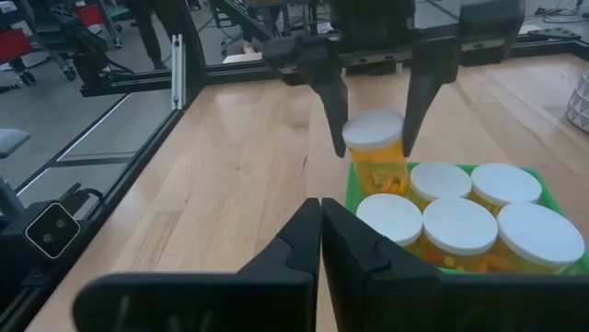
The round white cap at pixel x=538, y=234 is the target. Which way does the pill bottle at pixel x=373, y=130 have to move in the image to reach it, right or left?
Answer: Right
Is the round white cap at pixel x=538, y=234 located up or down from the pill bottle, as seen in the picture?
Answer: Down
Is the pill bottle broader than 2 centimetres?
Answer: Yes
